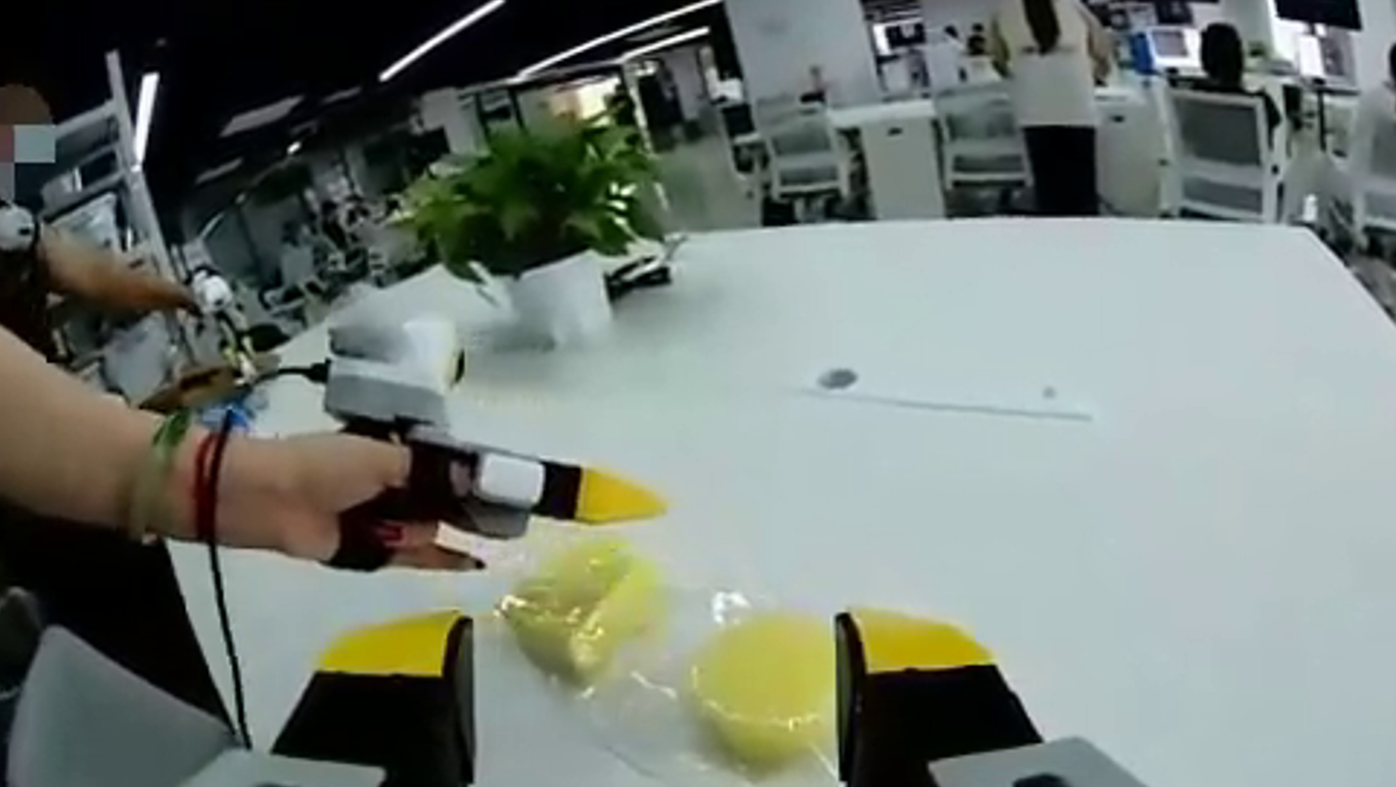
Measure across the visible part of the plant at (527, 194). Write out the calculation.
True span ≈ 19.0 cm
Endpoints: (515, 132), (542, 266)
Span in pixels = √((542 - 515)² + (266 - 132)²) = 137 px
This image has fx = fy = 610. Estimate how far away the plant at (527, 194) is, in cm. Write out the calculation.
Distance from the camera = focal length × true span / span in pixels = 610 × 19.0 / 137 = 84.6 cm
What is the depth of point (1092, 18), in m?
1.816
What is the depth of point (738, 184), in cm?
530.6
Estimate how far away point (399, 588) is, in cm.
46.3
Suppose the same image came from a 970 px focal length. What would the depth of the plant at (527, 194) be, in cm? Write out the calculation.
Distance from the camera = focal length × true span / span in pixels = 970 × 19.0 / 137 = 134.5 cm
